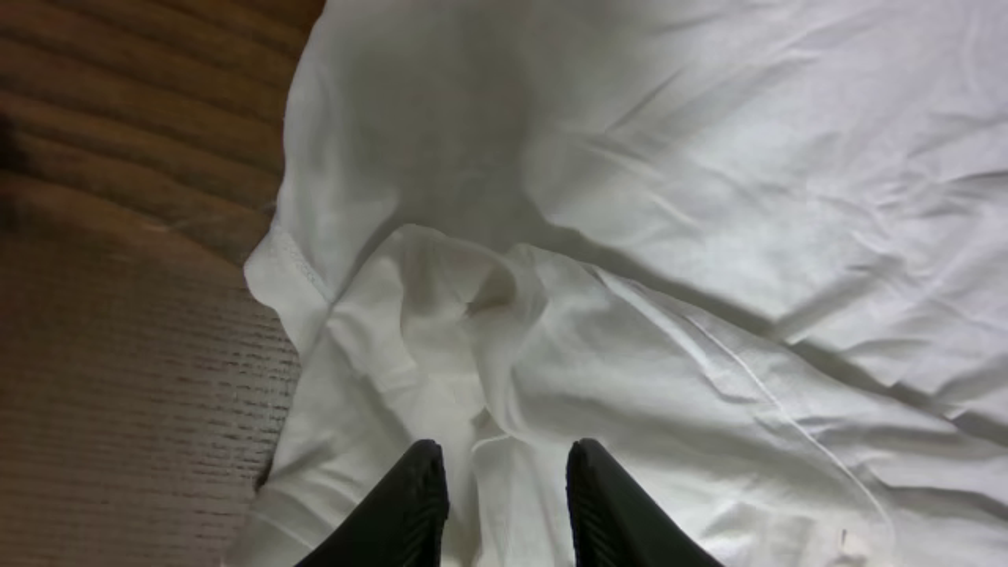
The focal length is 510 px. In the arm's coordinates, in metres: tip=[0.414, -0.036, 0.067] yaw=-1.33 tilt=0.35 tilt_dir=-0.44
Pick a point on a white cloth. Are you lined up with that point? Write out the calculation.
White cloth: pixel (744, 150)
Going straight down, the gripper lands at: (454, 342)
Error right in the picture ≈ 0.101 m
Error up in the picture ≈ 0.064 m
Picture right, in the arm's axes = (cos(yaw), sin(yaw)) = (cos(-1.33), sin(-1.33)) = (0.238, -0.971)
Picture up, in the arm's axes = (-sin(yaw), cos(yaw)) = (0.971, 0.238)
Move = error right * picture right + error up * picture up = 0.101 * (0.238, -0.971) + 0.064 * (0.971, 0.238) = (0.086, -0.083) m
New position = tip + move = (0.414, -0.036) + (0.086, -0.083) = (0.500, -0.119) m
Length of the move = sqrt(0.086^2 + (-0.083)^2) = 0.120 m
Lined up (within 0.02 m)? 0.120 >= 0.02, so no
